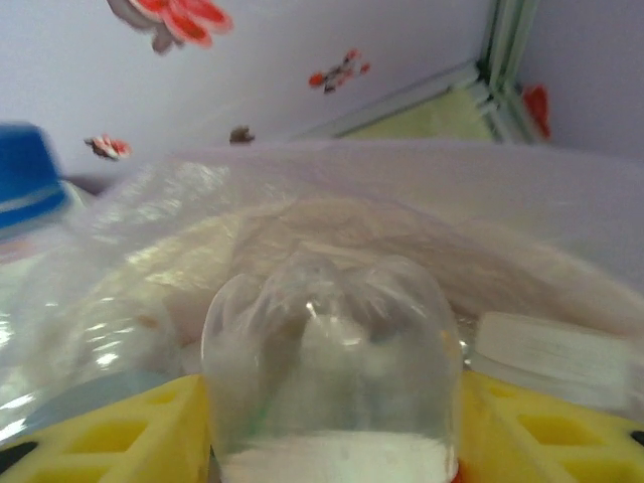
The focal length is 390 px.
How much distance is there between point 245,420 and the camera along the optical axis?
8.9 cm

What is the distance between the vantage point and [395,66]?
1.437ft

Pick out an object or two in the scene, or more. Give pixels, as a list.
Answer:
- clear bottle (332, 341)

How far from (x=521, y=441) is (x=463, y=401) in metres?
0.023

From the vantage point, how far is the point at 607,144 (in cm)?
34.6

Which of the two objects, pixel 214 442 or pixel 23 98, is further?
pixel 23 98

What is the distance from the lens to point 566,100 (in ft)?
1.246

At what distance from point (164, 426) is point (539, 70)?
1.545 ft

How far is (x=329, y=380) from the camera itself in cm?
8.9

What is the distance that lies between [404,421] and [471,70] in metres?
0.469

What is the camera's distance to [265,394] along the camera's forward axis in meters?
0.089

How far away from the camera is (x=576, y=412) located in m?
0.070

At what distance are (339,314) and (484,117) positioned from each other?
1.361ft

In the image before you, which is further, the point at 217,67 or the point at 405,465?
the point at 217,67

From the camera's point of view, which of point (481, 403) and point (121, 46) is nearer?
point (481, 403)

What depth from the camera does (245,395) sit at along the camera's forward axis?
90 millimetres

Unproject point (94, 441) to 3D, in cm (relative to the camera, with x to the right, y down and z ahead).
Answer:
(-4.2, 3.6, 7.0)

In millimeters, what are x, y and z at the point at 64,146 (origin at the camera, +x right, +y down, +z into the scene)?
(-272, -100, 406)
